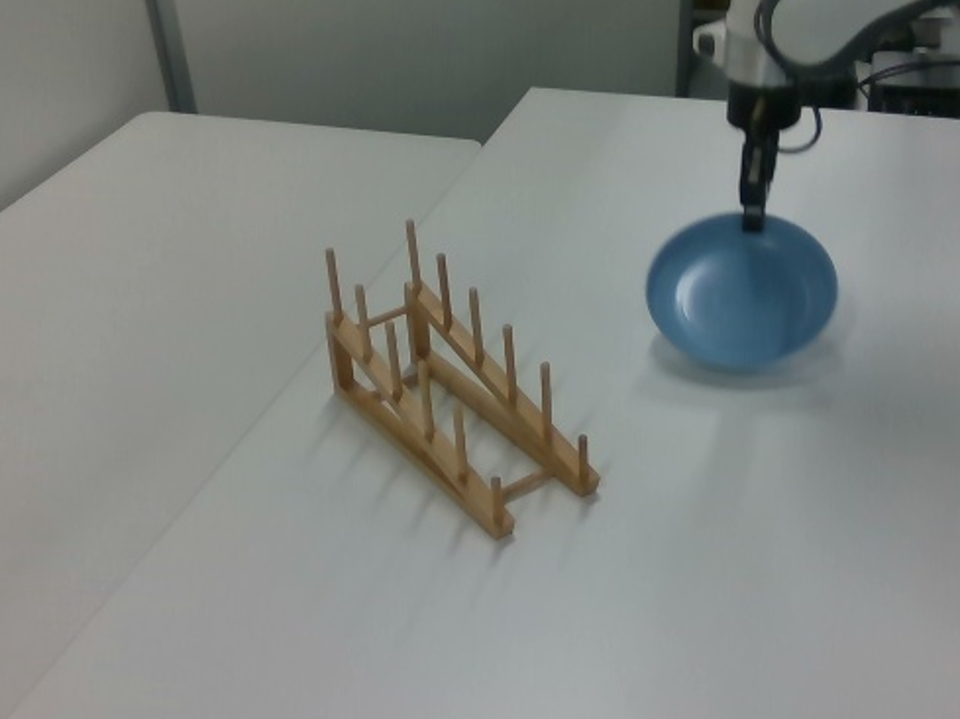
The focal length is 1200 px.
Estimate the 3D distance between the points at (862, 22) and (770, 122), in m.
0.21
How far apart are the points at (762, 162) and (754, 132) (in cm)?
3.2
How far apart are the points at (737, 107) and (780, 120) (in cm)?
4.5
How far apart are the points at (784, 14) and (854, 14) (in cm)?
5.9
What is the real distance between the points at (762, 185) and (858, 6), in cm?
25.2
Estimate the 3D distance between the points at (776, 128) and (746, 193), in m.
0.07
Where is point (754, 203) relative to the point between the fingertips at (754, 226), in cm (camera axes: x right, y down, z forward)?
-1.4, -1.6, -5.6
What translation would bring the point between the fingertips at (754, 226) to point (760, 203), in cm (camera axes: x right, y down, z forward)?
-0.8, -1.6, -5.8
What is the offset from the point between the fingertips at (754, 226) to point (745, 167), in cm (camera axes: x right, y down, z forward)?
-2.6, -5.2, -6.2
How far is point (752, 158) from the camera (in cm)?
123.1
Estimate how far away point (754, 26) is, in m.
1.14
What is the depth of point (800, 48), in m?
1.03
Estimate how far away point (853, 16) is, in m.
1.00
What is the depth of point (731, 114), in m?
1.23
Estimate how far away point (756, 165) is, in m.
1.23
